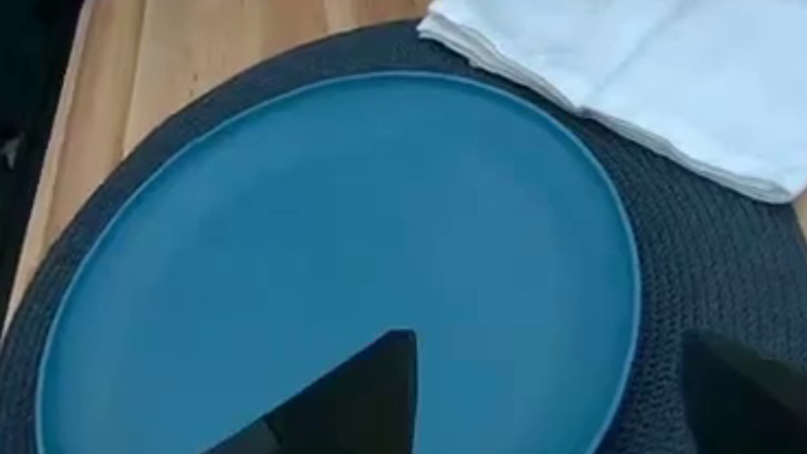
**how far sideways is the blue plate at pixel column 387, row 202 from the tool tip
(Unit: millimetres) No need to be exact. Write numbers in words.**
left fifty-eight millimetres

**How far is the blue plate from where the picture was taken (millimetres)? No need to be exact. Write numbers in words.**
three hundred fifty-two millimetres

